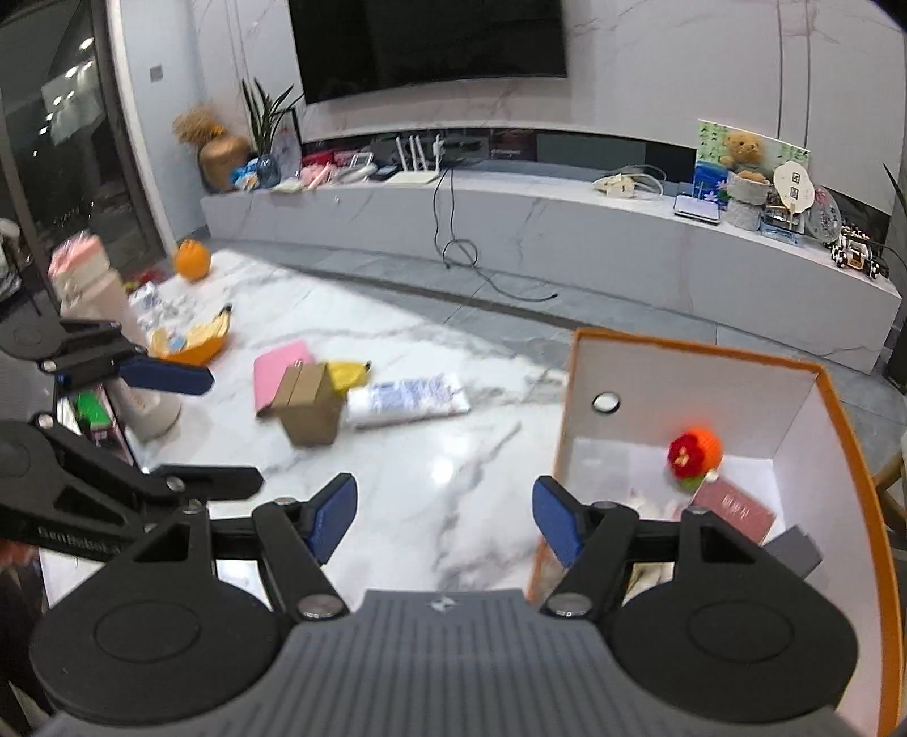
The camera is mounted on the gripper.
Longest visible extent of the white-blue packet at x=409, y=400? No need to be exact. 5 inches
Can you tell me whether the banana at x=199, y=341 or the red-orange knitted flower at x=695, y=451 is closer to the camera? the red-orange knitted flower
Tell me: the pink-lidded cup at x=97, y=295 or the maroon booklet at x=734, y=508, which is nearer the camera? the maroon booklet
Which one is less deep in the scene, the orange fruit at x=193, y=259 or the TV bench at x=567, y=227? the orange fruit
